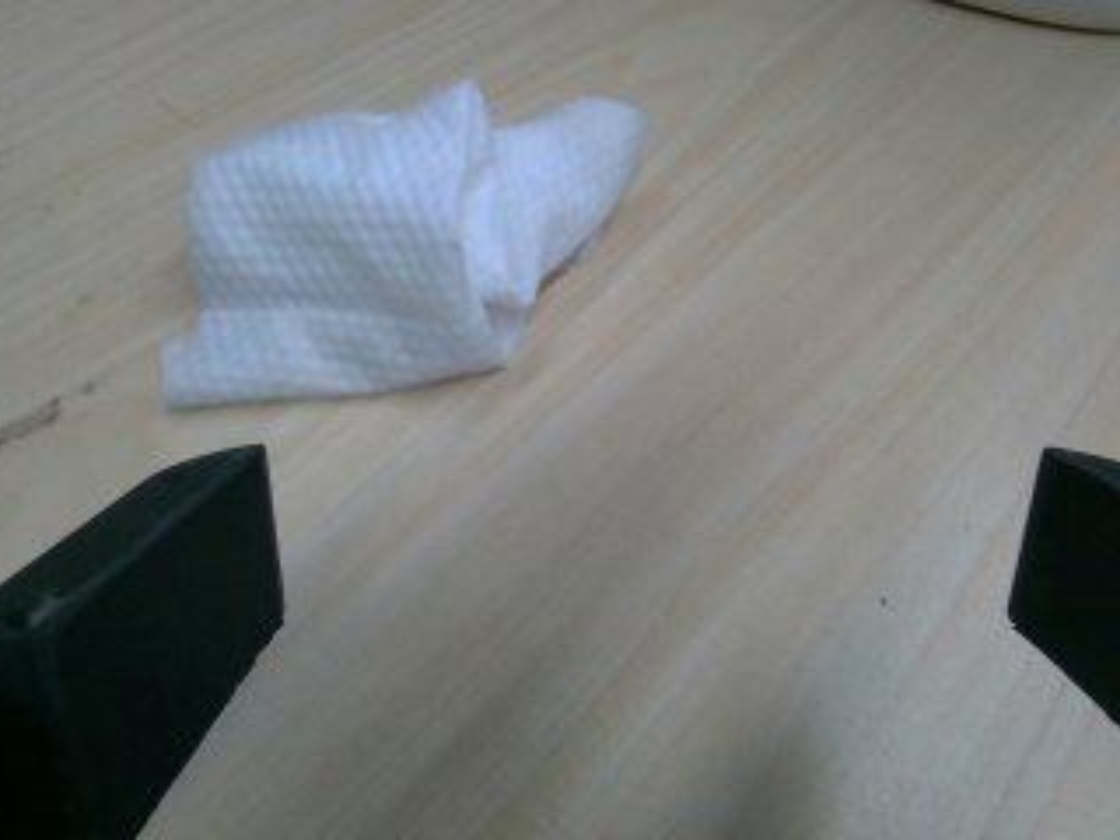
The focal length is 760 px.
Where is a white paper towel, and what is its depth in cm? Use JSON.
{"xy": [383, 222], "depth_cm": 14.4}
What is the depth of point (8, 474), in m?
0.148
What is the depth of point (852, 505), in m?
0.153
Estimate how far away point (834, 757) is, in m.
0.128
